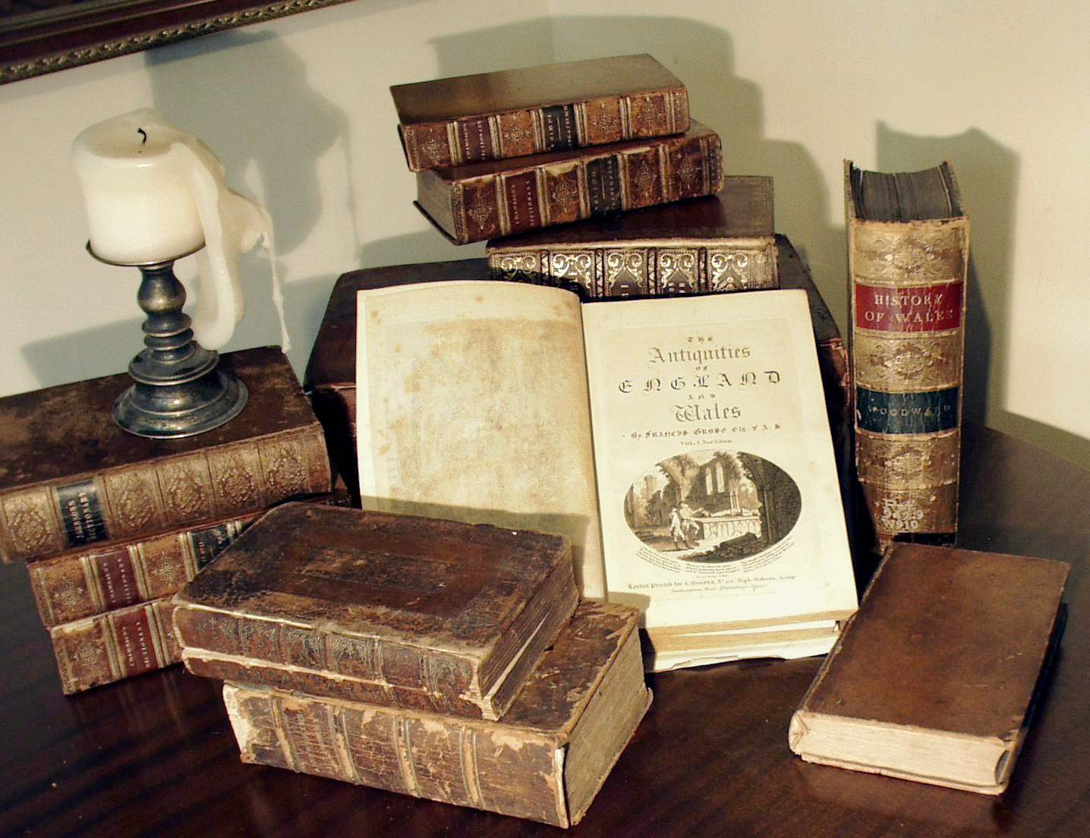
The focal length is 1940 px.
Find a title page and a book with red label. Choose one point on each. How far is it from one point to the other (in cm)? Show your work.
Title page: pixel (717, 463), depth ≈ 125.7 cm
Book with red label: pixel (907, 344), depth ≈ 125.1 cm
Gap across the image ≈ 14.4 cm
Depth gap = 125.7 − 125.1 = 0.6 cm
Straight-line distance = √(gap across the image² + depth gap²) = √(14.4² + 0.6²) = 14.4 cm
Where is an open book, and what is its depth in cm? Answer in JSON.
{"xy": [622, 452], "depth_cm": 126.2}
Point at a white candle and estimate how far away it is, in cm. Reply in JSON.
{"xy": [170, 212], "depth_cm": 122.4}
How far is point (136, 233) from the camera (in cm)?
122.3
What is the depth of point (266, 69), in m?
1.541
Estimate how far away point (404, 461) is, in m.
1.258
